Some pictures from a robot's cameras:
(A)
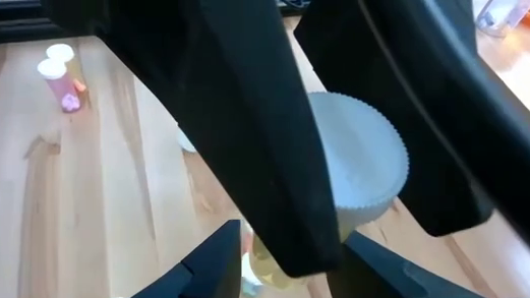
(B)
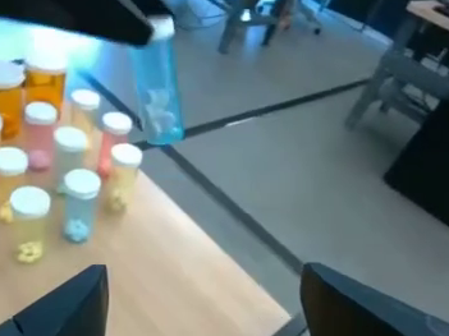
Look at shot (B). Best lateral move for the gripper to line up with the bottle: left.
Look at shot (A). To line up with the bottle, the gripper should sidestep right.
